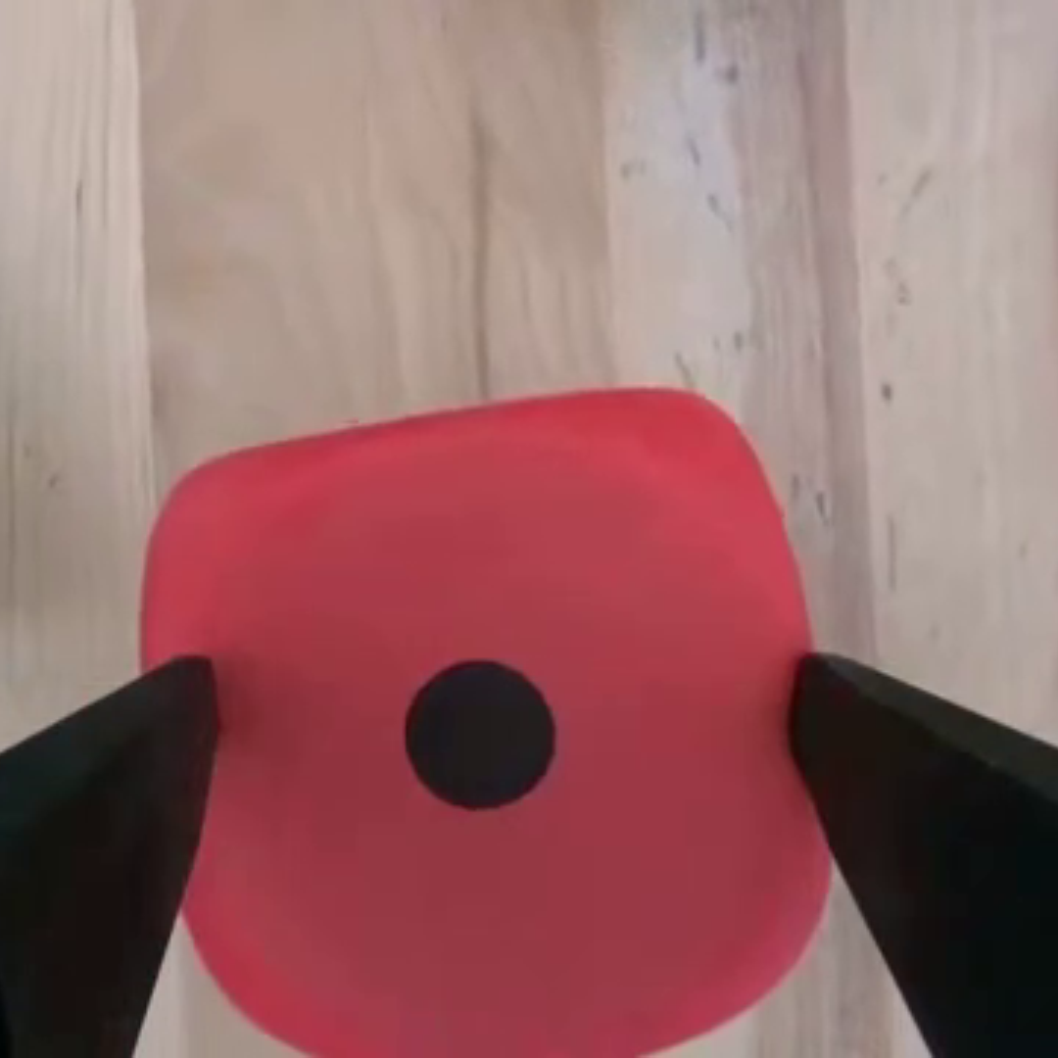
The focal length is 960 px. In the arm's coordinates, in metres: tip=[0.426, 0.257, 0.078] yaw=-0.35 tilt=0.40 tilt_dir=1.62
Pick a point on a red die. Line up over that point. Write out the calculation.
Red die: pixel (480, 589)
Going straight down, the gripper lands at: (509, 700)
Gap right in the picture ≈ -0.003 m
Gap up in the picture ≈ 0.013 m
Picture right, in the arm's axes = (cos(yaw), sin(yaw)) = (cos(-0.35), sin(-0.35)) = (0.939, -0.343)
Picture up, in the arm's axes = (-sin(yaw), cos(yaw)) = (0.343, 0.939)
Move = gap right · picture right + gap up · picture up = -0.003 · (0.939, -0.343) + 0.013 · (0.343, 0.939) = (0.002, 0.013) m
Target = tip + move = (0.426, 0.257) + (0.002, 0.013) = (0.428, 0.270) m
Length of the move = √(0.002² + 0.013²) = 0.013 m
Already lined up (within 0.02 m)? 0.013 < 0.02, so yes
